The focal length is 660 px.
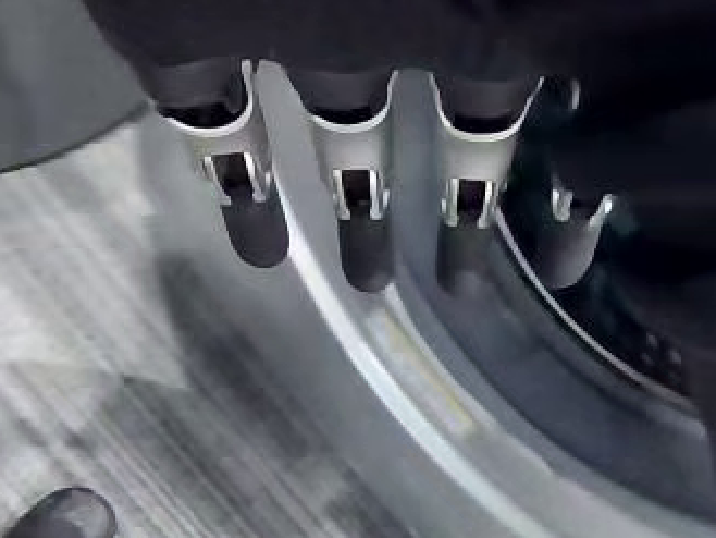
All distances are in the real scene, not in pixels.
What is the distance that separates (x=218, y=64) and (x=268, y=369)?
52.4cm

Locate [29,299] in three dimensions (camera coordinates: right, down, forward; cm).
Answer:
(-26.3, 3.0, 60.9)

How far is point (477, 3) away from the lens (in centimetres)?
6.9

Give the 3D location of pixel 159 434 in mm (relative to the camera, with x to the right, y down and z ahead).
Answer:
(-166, 143, 591)

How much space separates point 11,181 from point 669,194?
2.156 feet

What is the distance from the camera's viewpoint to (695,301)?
2.30 inches

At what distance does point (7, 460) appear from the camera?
1.862ft

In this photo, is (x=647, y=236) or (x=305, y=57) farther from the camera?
(x=305, y=57)

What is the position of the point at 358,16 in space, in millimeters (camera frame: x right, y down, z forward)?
(1, -28, 81)

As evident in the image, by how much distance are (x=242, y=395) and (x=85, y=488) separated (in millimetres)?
140

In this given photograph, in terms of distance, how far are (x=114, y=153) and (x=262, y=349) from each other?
211 millimetres

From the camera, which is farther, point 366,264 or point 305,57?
point 366,264

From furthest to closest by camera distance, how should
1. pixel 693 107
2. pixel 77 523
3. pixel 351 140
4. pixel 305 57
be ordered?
pixel 77 523 > pixel 351 140 > pixel 305 57 > pixel 693 107

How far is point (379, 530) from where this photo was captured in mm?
596

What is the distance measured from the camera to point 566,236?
16.5cm

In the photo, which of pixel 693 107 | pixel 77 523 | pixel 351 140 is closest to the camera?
pixel 693 107

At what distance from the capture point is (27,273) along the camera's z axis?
2.021 feet

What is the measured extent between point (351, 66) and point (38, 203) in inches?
23.69

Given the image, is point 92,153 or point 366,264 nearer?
point 366,264

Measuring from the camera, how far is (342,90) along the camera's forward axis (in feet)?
0.442

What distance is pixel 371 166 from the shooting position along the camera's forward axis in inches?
6.18

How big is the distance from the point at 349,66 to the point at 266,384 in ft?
1.794

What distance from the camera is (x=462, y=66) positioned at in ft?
0.264
